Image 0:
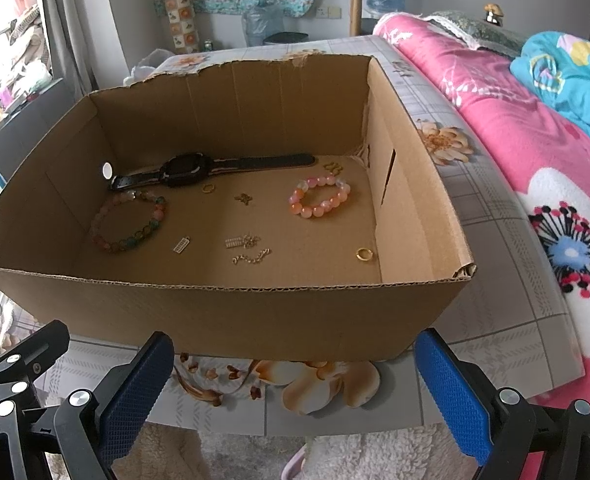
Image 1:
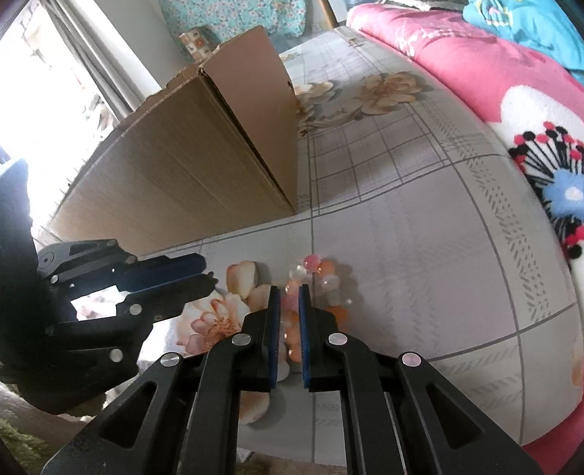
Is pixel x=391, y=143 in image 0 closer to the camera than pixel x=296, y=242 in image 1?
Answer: No.
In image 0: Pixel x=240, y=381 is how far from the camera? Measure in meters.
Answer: 0.179 metres.
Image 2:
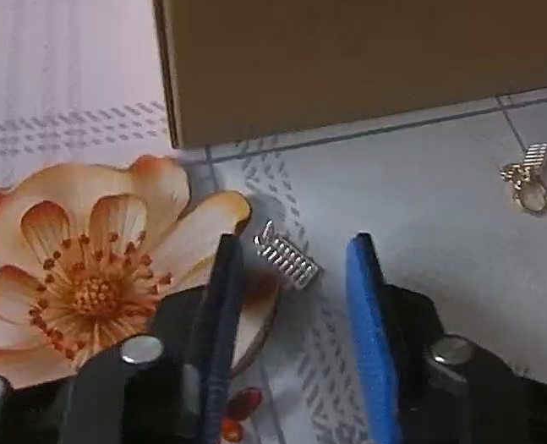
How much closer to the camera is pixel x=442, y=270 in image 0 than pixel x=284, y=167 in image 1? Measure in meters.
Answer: 0.046 metres.
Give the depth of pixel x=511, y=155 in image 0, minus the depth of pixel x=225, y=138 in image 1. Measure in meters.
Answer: 0.174 metres.
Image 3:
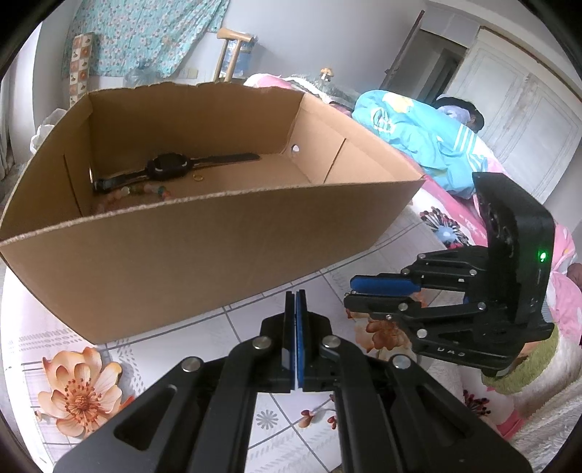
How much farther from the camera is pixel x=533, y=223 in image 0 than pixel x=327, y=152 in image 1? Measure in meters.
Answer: 0.049 metres.
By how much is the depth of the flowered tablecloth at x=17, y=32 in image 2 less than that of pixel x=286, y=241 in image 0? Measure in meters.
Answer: 0.091 metres.
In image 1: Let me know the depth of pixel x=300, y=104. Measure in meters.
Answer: 0.257 metres.
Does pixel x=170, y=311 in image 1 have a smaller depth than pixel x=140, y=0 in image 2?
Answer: Yes.
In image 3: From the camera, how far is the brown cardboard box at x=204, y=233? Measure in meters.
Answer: 0.082 metres.
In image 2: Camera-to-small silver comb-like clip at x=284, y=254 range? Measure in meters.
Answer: 0.136 metres.
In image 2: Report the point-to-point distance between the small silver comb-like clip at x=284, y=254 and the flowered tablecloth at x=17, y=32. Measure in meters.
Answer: 0.116 metres.
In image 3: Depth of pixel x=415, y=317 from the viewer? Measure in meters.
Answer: 0.127 metres.
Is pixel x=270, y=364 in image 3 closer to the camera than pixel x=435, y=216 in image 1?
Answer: Yes.
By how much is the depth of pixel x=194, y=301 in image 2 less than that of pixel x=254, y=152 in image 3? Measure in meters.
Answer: 0.220 metres.
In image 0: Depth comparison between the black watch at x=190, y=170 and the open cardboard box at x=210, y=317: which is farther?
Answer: The black watch.
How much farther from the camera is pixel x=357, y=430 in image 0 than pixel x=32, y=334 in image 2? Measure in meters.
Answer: 0.038 metres.
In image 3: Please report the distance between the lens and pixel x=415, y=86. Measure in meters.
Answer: 2.359 metres.
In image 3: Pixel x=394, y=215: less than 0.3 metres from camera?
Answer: Yes.
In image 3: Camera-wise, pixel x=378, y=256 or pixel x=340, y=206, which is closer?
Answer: Pixel x=340, y=206.
